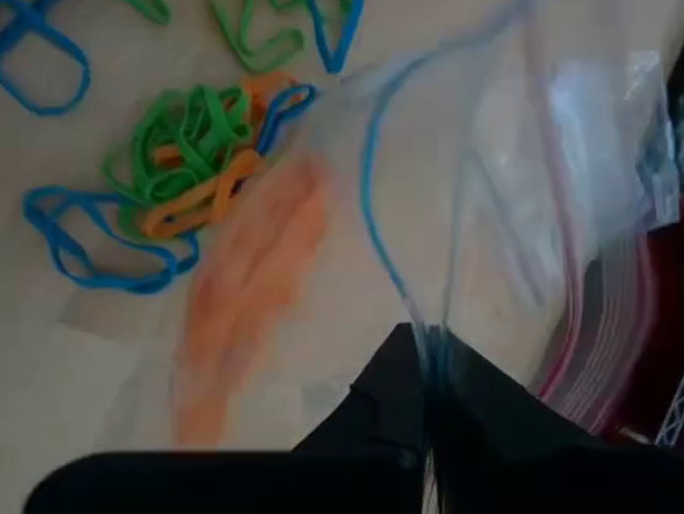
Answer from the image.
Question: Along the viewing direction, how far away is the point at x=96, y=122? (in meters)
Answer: 0.234 m

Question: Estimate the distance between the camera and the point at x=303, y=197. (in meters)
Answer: 0.292 m

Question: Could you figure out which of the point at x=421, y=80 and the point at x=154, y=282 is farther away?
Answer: the point at x=421, y=80

